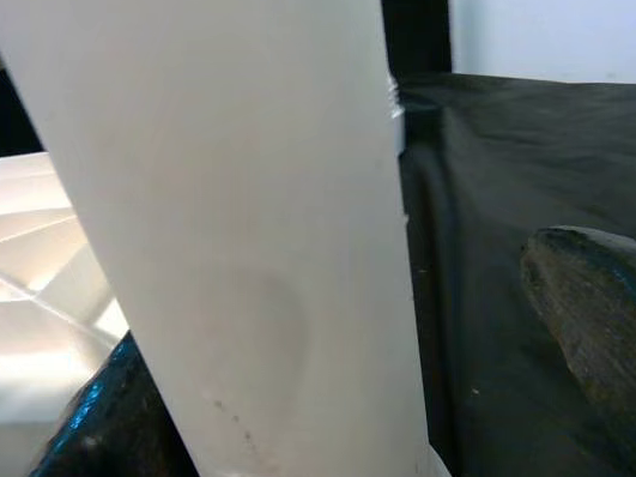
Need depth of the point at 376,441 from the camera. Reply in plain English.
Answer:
Measured from the camera, the point at 376,441 is 6 cm away.
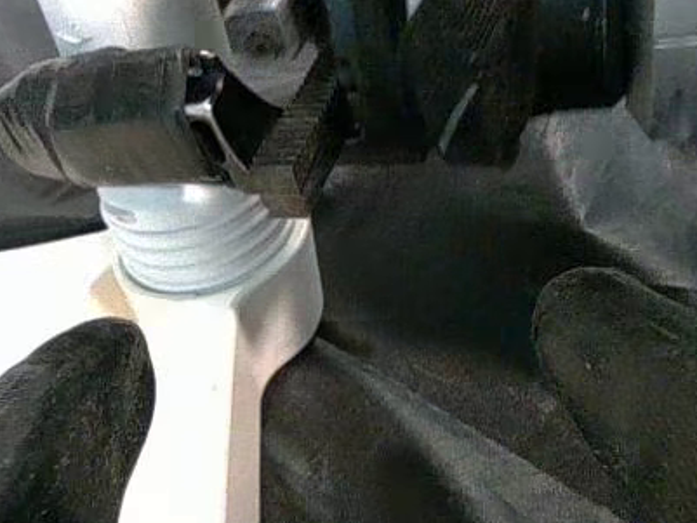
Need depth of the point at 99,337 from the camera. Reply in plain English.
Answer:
Measured from the camera, the point at 99,337 is 9 cm away.
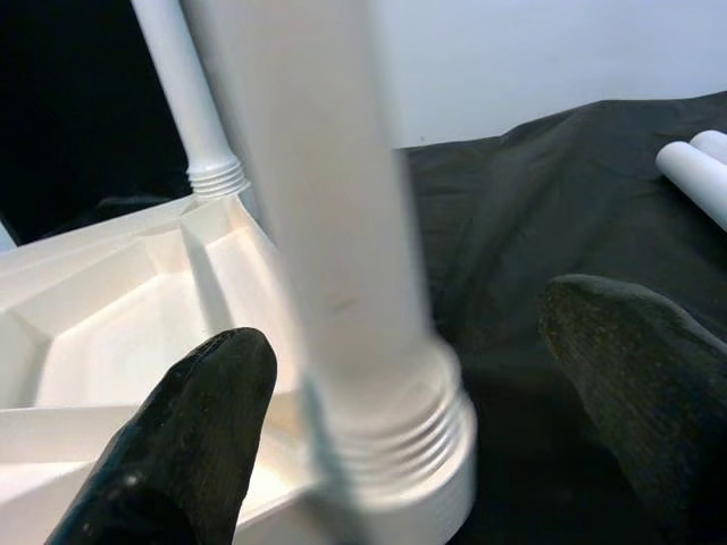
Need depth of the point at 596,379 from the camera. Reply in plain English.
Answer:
Measured from the camera, the point at 596,379 is 8 cm away.
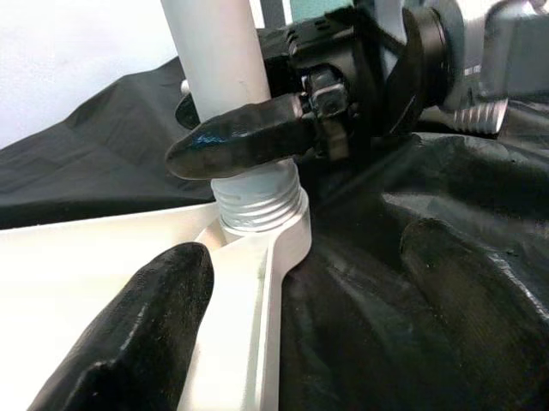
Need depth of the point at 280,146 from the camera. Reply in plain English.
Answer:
Measured from the camera, the point at 280,146 is 14 cm away.
